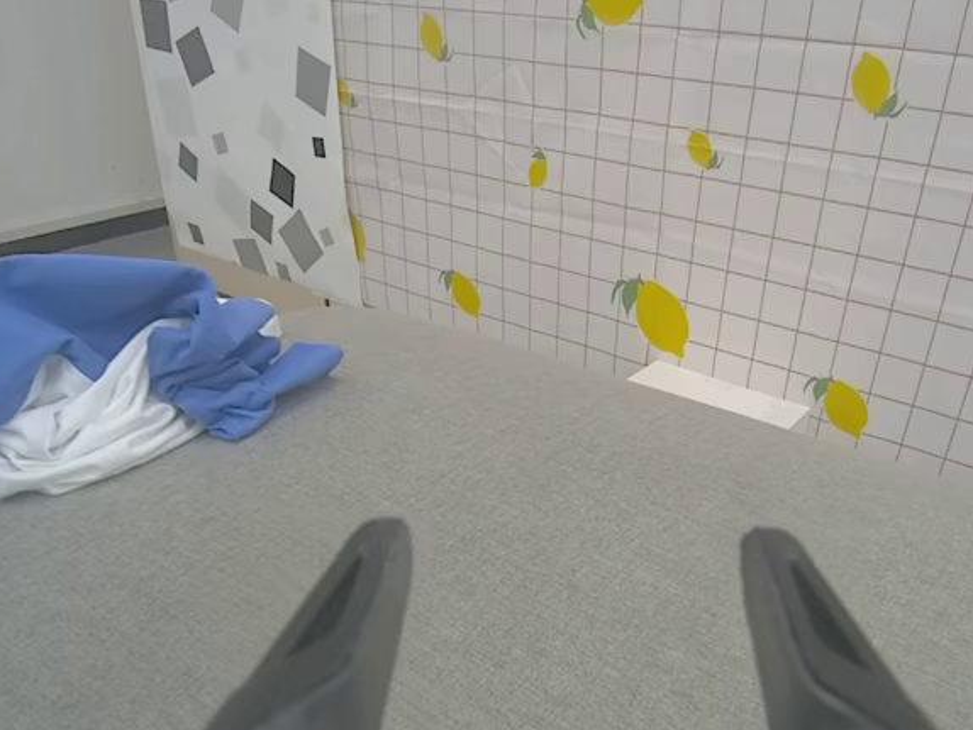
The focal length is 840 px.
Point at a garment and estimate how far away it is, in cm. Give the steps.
Position in the image: (72, 359)
Edges: (79, 257), (92, 480)
Apparent span = √((92 - 79)² + (480 - 257)²) = 223 px
Physical span ≈ 11.3 cm
Depth = focal length × physical span / apparent span = 840 × 11.3 / 223 = 42.6 cm
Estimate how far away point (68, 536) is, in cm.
39.4
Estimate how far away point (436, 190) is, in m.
1.225
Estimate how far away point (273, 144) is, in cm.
138.1
